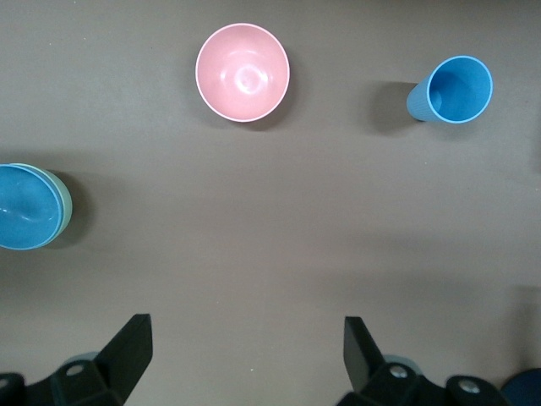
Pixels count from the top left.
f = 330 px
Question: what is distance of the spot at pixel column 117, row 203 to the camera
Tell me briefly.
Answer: Looks like 55.0 cm.

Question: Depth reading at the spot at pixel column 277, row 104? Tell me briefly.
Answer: Estimated at 48.5 cm.

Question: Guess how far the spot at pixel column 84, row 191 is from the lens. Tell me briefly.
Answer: 54.9 cm from the camera.

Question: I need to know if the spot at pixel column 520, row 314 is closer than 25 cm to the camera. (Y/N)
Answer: N.

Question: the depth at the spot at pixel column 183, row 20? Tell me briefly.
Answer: 50.6 cm or so.

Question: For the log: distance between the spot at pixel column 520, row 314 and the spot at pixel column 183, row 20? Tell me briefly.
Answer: Just about 73.8 cm.

